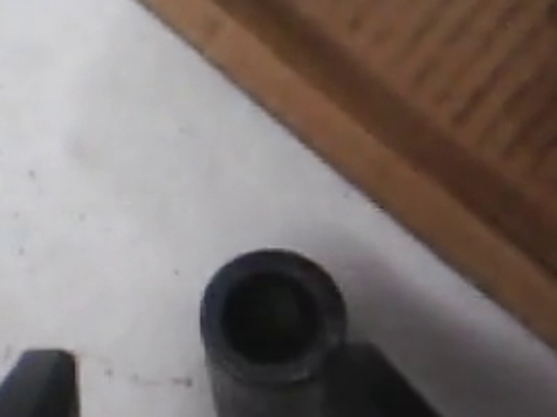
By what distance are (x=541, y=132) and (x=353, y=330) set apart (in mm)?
40

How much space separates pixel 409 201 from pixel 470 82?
0.043 metres

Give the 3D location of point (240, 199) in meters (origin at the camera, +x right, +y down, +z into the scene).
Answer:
(-0.006, -0.001, 0.154)

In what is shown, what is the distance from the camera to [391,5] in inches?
5.93

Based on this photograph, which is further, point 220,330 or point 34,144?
point 34,144

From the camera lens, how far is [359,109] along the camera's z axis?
0.422ft

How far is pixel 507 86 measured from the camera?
5.93 inches

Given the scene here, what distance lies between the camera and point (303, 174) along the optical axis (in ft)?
0.503

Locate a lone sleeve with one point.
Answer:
[272, 347]

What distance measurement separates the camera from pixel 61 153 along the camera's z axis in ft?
0.509

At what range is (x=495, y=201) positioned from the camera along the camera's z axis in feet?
0.485

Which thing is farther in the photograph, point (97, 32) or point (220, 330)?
point (97, 32)

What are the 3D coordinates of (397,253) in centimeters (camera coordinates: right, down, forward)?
(1.7, 0.7, 15.3)

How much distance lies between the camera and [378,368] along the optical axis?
0.111 meters

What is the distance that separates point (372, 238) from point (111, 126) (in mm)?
43

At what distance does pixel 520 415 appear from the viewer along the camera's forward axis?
0.503 ft
